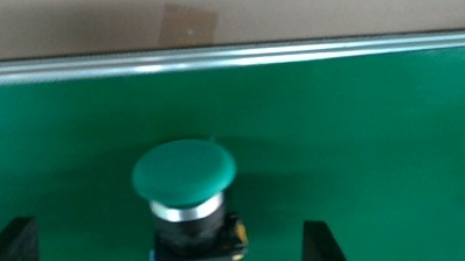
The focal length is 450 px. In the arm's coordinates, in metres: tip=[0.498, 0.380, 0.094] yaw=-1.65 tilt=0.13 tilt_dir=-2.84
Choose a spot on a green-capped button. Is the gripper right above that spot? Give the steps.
Green-capped button: pixel (184, 171)
Where the gripper would land: (174, 223)
Gap right in the image ~ 0.005 m
Gap up in the image ~ 0.015 m
Image right, in the arm's axes = (cos(yaw), sin(yaw)) = (cos(-1.65), sin(-1.65)) = (-0.079, -0.997)
Image up, in the arm's axes = (-sin(yaw), cos(yaw)) = (0.997, -0.079)
Move = gap right * image right + gap up * image up = 0.005 * (-0.079, -0.997) + 0.015 * (0.997, -0.079) = (0.015, -0.006) m
Target = tip + move = (0.498, 0.380) + (0.015, -0.006) = (0.513, 0.374) m
Distance to move = sqrt(0.015**2 + (-0.006)**2) = 0.016 m
Lined up (within 0.02 m)? 0.016 < 0.02, so yes
